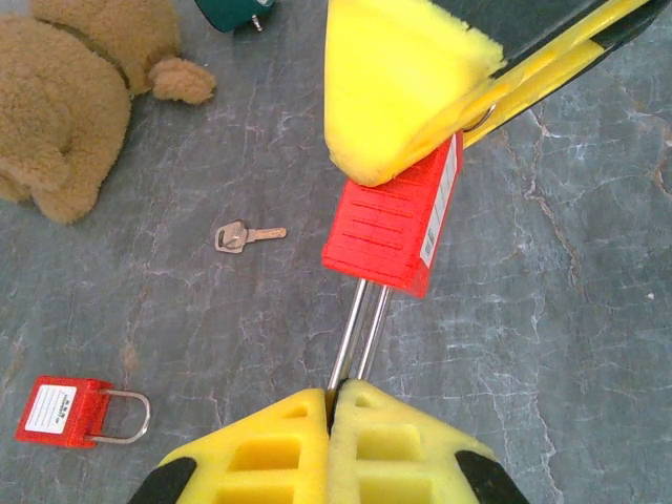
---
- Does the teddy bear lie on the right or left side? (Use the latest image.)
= left
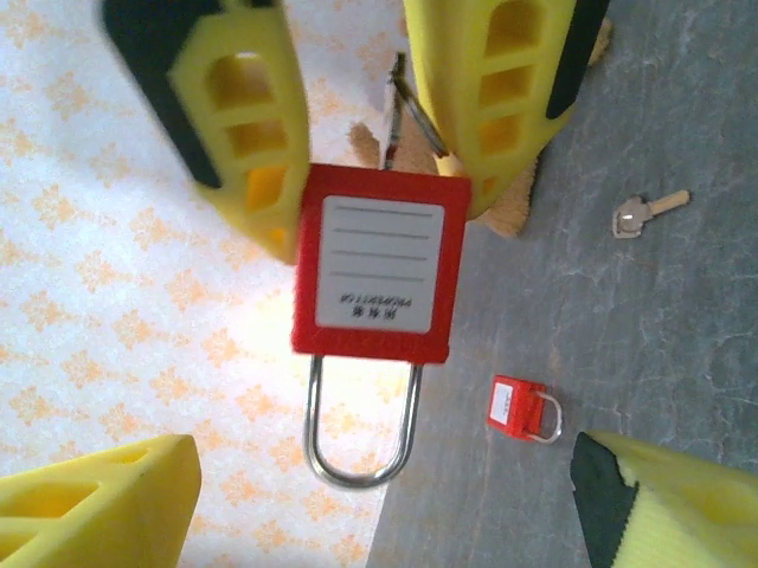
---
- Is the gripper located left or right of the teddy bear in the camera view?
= left
